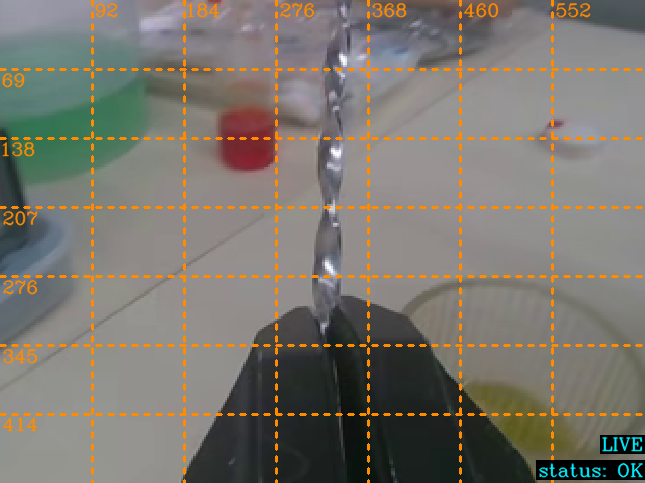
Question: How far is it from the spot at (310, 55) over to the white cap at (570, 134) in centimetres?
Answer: Measured point to point, the spot at (310, 55) and the white cap at (570, 134) are 18.7 centimetres apart.

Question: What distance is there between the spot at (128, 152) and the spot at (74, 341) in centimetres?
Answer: The Euclidean distance from the spot at (128, 152) to the spot at (74, 341) measures 18.1 centimetres.

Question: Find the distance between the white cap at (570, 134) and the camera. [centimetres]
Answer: The z-distance from the camera to the white cap at (570, 134) is 47.0 centimetres.

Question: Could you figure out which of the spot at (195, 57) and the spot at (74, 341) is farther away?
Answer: In terms of distance to the camera, between the spot at (195, 57) and the spot at (74, 341) the larger belongs to the spot at (195, 57).

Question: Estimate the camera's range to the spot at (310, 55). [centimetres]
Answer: The camera sees the spot at (310, 55) at a depth of 49.6 centimetres.

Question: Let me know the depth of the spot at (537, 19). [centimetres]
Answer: Along the camera's viewing axis, the spot at (537, 19) is 69.8 centimetres out.

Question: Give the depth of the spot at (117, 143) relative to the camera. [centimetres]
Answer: Seen from the camera, the spot at (117, 143) lies at a depth of 44.2 centimetres.

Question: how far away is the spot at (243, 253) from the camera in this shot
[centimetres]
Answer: From the lens, the spot at (243, 253) is about 37.2 centimetres away.

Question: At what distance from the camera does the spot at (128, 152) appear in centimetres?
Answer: The z-distance from the camera to the spot at (128, 152) is 45.7 centimetres.

